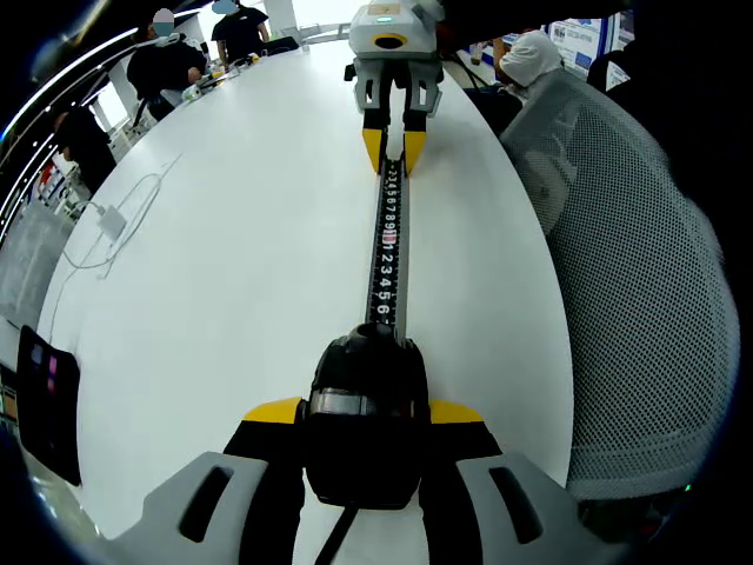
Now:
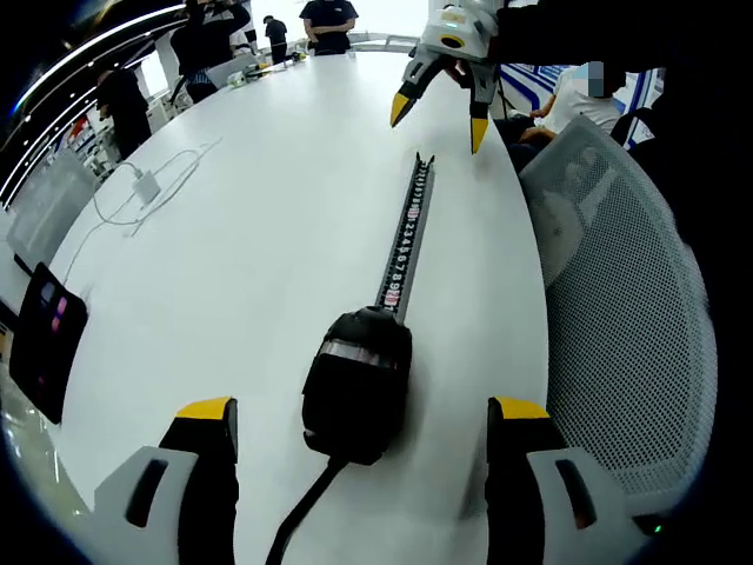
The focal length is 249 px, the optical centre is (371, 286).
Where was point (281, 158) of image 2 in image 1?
[243, 165]
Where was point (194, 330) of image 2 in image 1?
[180, 371]
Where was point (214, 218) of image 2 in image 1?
[181, 243]
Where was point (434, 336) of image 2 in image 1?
[440, 336]
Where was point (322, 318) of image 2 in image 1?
[312, 337]
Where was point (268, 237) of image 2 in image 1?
[239, 254]
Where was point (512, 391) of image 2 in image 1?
[532, 380]
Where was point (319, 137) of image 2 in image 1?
[280, 136]
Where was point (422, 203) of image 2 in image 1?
[402, 187]
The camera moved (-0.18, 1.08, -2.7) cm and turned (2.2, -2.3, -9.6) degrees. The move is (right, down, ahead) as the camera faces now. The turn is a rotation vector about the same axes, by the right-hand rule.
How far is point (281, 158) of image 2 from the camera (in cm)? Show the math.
Same point in image 1: (243, 165)
Lens distortion: too large to triangulate
Depth by eye ≈ 33.6 cm
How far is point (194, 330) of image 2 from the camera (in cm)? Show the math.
Same point in image 1: (180, 371)
Lens distortion: too large to triangulate
Depth by eye ≈ 19.5 cm
